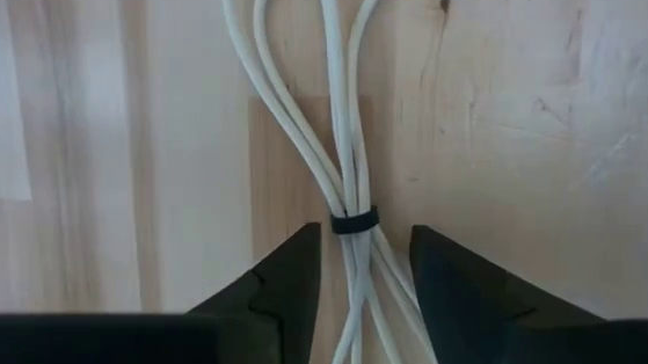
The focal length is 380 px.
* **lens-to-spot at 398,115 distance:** 0.102 m
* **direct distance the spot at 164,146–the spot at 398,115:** 0.075 m
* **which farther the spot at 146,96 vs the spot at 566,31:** the spot at 146,96
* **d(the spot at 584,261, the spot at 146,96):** 0.135 m
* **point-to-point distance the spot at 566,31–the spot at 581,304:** 0.069 m
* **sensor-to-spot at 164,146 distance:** 0.123 m
